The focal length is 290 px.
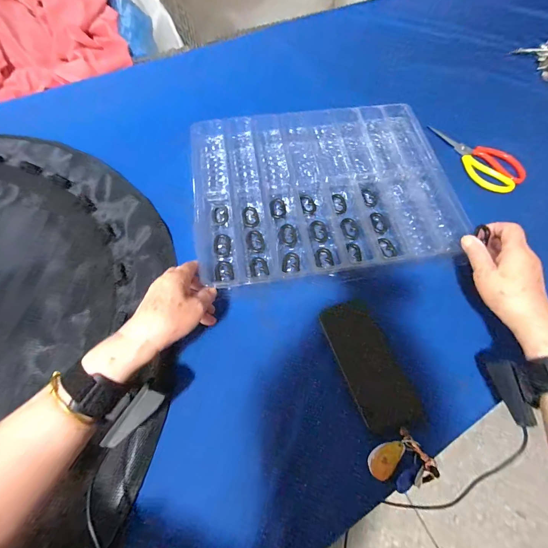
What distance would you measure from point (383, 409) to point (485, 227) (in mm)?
294

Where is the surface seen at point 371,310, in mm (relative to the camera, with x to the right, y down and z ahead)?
(144, 53, 429)

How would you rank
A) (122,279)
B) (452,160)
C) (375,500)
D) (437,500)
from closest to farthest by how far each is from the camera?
(375,500)
(122,279)
(452,160)
(437,500)

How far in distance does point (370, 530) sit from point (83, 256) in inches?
43.57

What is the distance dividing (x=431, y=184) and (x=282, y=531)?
551 mm

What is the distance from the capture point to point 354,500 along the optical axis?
1.103 feet

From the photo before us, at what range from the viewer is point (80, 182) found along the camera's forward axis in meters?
0.587

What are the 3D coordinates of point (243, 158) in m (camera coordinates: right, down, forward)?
(-0.055, -0.217, 0.547)

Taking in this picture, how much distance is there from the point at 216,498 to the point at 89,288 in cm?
33.6

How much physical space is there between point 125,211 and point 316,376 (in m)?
0.427

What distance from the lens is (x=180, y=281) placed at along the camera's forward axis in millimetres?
353

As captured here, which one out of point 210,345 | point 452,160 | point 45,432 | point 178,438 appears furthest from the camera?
point 452,160

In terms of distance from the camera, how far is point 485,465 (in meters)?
0.932

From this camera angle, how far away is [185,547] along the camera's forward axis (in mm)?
310

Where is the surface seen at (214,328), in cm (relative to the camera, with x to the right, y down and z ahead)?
(-8.3, 7.6, 42.1)

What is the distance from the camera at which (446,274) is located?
44.3cm

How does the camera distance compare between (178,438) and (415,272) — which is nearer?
(178,438)

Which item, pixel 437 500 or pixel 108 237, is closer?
pixel 108 237

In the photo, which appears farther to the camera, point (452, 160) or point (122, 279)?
point (452, 160)

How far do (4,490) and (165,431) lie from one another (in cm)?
14.5

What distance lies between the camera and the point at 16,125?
0.714m

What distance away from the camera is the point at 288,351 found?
0.412m

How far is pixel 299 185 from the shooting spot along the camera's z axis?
51.9cm
